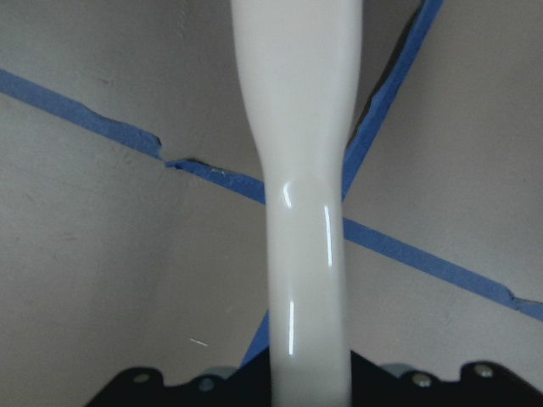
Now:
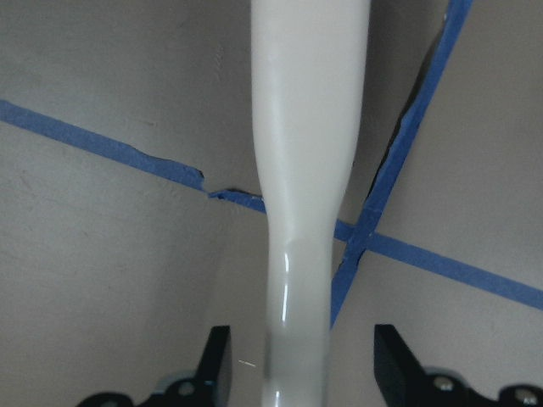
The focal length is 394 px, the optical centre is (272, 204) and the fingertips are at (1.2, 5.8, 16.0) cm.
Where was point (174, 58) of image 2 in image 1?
[134, 10]
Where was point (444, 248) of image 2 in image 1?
[406, 234]
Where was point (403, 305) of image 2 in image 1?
[360, 291]
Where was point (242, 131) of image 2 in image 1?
[204, 97]
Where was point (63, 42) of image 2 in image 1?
out of view
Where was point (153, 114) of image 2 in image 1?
[108, 71]
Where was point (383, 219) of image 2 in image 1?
[346, 201]
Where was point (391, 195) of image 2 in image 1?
[356, 177]
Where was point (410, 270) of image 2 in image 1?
[369, 255]
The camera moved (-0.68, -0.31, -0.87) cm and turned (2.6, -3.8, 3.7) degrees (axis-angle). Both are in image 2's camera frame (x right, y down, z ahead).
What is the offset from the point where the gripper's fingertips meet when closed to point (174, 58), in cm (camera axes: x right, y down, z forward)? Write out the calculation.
Match in image 1: (134, 10)
Lens distortion: small
Without the rotation = (134, 10) rotated by (-2.6, 3.8, -3.7) degrees = (154, 44)
Shift in x = 154 - 174 = -20 px
Pixels from centre = 154 - 272 = -118 px
Depth = (focal length * move right - pixels from centre * move ahead) / shift = (394 * (-0.68) - (-118) * (-0.87)) / (-20) = (-267.92 - 102.66) / (-20) = -370.58 / (-20) = 18.5 cm
Right of the camera = (x - centre x) * depth / focal length = (174 - 272) * 18.5 / 394 = -4.6 cm
Down from the camera = (y - centre y) * depth / focal length = (58 - 204) * 18.5 / 394 = -6.9 cm
Offset = (right, down, depth) - fingertips = (-4.6, -6.9, 18.5) - (1.2, 5.8, 16.0) = (-5.8, -12.7, 2.5) cm
Between the fingers? no
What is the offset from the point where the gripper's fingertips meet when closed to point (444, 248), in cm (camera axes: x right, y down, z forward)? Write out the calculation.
Match in image 1: (406, 234)
Lens distortion: small
Without the rotation = (406, 234) rotated by (-2.6, 3.8, -3.7) degrees = (439, 243)
Shift in x = 439 - 444 = -5 px, too small to triangulate
Estimated depth ~ 19.6 cm
Right of the camera = (x - centre x) * depth / focal length = (444 - 272) * 19.6 / 394 = 8.6 cm
Down from the camera = (y - centre y) * depth / focal length = (248 - 204) * 19.6 / 394 = 2.2 cm
Offset = (right, down, depth) - fingertips = (8.6, 2.2, 19.6) - (1.2, 5.8, 16.0) = (7.4, -3.6, 3.6) cm
Between the fingers? no
